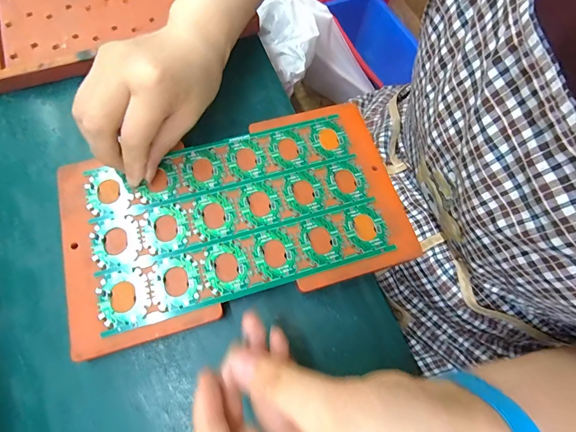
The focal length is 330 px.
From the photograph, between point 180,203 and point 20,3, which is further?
point 20,3

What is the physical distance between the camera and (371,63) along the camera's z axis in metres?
1.156

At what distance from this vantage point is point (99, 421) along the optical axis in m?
0.203

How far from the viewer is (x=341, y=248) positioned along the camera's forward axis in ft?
0.769

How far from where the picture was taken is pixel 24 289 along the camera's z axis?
223 mm

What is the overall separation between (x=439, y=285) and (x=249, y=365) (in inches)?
7.76

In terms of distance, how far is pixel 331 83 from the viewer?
100.1 cm

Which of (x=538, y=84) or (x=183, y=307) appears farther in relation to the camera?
(x=183, y=307)

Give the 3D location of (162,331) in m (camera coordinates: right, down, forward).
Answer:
(-0.080, 0.074, 0.210)

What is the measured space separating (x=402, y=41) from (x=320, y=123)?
42.53 inches

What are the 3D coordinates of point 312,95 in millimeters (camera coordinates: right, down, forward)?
(79, -389, 1062)

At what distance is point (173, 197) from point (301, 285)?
0.113m

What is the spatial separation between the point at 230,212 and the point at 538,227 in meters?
0.186

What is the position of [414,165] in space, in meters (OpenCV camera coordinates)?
(0.114, -0.046, 0.295)

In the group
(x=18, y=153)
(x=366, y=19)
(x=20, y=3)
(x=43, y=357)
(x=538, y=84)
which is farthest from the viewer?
(x=366, y=19)

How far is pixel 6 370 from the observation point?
19.9 centimetres

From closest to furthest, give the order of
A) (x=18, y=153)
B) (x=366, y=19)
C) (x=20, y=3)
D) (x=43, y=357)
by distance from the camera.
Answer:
(x=43, y=357)
(x=18, y=153)
(x=20, y=3)
(x=366, y=19)

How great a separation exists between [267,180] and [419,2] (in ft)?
3.663

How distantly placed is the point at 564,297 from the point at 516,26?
0.145m

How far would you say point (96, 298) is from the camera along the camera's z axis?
0.213 meters

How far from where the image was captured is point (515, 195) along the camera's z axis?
0.181 metres

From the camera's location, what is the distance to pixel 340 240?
0.237 metres
